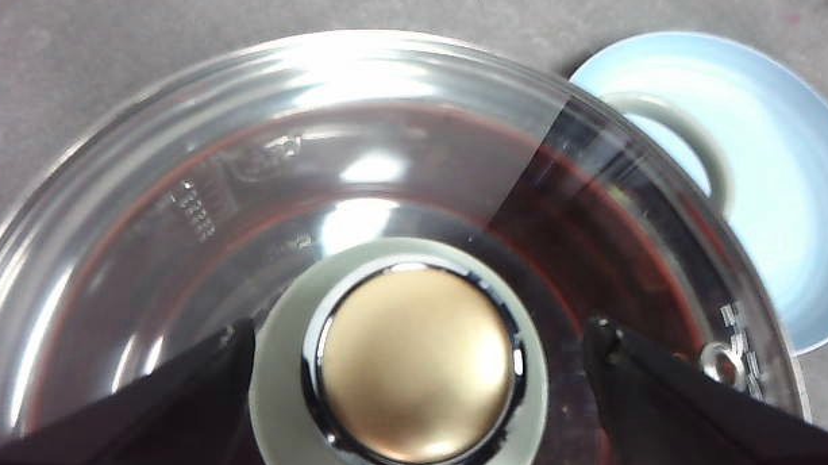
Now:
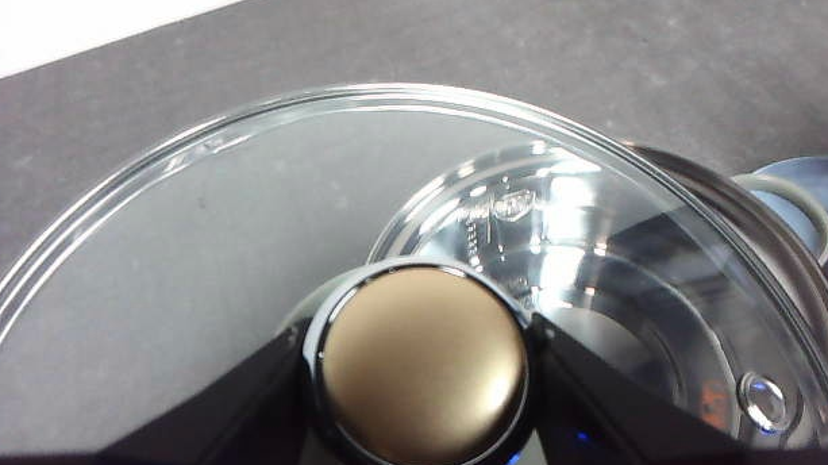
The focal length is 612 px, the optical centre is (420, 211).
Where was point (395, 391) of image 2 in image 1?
moved
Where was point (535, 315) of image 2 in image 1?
moved
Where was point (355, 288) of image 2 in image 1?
moved
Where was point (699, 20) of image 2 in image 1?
out of view
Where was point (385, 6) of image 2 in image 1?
out of view
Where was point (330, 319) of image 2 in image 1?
moved
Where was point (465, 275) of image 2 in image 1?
moved
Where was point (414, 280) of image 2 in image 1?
moved
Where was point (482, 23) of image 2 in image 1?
out of view
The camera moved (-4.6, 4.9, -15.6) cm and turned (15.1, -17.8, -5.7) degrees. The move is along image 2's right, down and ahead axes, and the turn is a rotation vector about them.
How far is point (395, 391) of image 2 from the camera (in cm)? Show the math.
Match in image 1: it moved, so can't triangulate
Depth by eye ≈ 10.0 cm
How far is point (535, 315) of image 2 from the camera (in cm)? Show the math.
Match in image 1: it moved, so can't triangulate
Depth by eye ≈ 13.0 cm
